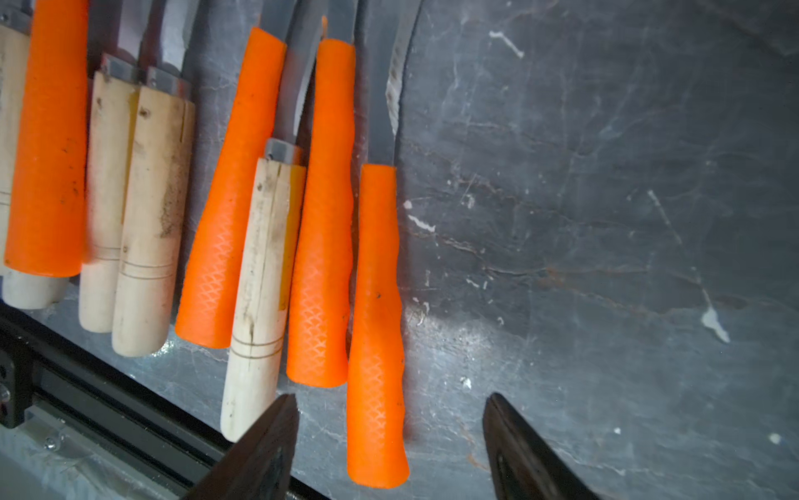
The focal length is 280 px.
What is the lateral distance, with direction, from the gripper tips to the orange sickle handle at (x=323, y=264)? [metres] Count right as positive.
-0.032
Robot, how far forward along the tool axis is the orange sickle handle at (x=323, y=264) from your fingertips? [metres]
0.048
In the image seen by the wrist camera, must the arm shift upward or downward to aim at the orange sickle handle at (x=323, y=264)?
up
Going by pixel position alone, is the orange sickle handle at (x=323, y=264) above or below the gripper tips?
above
